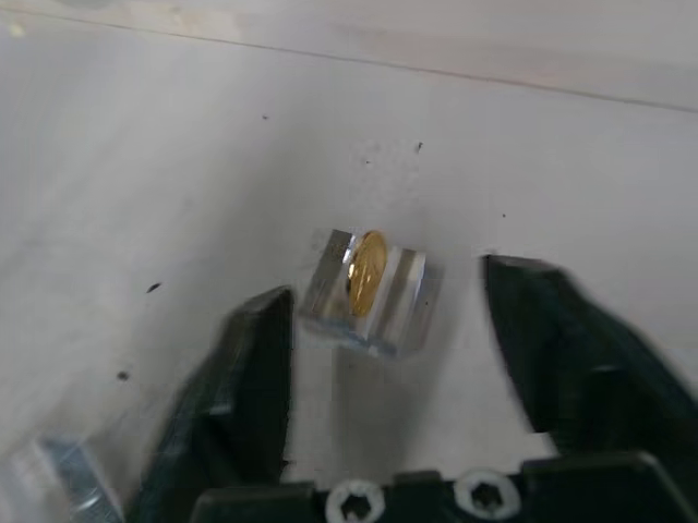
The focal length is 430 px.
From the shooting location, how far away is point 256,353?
7.6 cm

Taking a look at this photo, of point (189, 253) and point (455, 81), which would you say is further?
point (455, 81)

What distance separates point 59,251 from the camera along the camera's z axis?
14.4cm

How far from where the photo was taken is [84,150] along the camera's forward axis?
6.46 inches

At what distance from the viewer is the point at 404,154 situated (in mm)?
158

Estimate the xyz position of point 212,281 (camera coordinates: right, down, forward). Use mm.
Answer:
(-42, 7, 136)

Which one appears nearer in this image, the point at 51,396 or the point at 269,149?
the point at 51,396

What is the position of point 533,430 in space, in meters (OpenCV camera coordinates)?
(0.035, 0.032, 0.080)

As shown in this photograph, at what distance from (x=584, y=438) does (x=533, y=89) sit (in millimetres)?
147

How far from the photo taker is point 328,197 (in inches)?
5.87

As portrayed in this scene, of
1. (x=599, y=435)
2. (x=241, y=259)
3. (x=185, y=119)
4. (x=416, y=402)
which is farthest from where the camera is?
(x=185, y=119)

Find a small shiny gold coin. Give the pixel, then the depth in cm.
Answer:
(365,272), 11.9 cm

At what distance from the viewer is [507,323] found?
87 millimetres

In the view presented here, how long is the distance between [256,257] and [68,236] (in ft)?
0.222

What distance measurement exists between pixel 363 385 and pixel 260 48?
153 mm

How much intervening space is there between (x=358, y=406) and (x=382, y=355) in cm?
1.5

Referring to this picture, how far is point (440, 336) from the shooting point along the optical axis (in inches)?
4.76

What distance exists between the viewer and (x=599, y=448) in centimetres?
6.6
